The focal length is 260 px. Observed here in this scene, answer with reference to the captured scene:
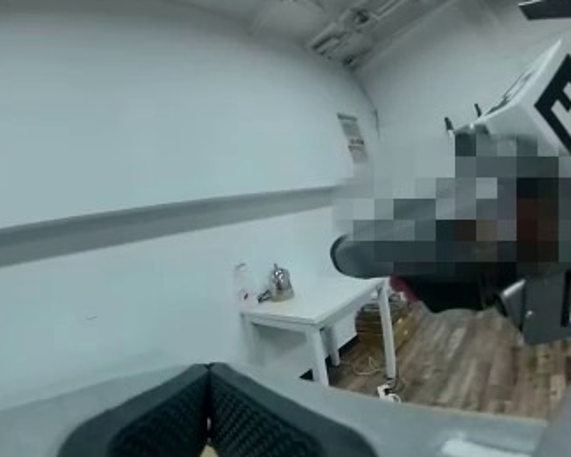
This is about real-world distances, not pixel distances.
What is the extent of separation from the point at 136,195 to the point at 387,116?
3.236 meters

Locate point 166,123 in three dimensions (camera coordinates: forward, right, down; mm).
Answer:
(1342, -649, -610)

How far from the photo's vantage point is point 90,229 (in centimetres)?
106.3

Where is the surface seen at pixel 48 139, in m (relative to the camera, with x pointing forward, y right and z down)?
(0.880, -1.065, -0.444)

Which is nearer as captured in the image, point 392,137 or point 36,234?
point 36,234

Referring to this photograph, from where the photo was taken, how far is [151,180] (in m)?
1.226

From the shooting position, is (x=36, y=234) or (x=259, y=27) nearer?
(x=36, y=234)

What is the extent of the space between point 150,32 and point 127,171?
1.057m

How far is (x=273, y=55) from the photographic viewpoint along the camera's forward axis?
222.0 cm

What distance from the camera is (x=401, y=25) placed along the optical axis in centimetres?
276.0

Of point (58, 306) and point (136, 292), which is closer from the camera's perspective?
point (58, 306)

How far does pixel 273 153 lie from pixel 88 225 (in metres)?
1.326

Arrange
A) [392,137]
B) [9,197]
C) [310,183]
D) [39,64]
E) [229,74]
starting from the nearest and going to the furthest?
[9,197]
[39,64]
[229,74]
[310,183]
[392,137]

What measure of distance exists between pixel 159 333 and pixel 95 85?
1.399m

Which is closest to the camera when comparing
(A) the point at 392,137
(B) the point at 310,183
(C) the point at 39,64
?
(C) the point at 39,64

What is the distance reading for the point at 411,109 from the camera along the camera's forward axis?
10.165 ft

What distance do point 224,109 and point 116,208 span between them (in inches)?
39.53

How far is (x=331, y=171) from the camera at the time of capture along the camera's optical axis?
7.891ft

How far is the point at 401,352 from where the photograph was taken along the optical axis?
215.8 cm

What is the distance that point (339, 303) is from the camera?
1.425 metres

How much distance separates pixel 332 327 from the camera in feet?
7.012

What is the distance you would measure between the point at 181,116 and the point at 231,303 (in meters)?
1.176

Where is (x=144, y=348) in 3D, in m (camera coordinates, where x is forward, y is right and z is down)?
(1.137, -0.690, 0.625)
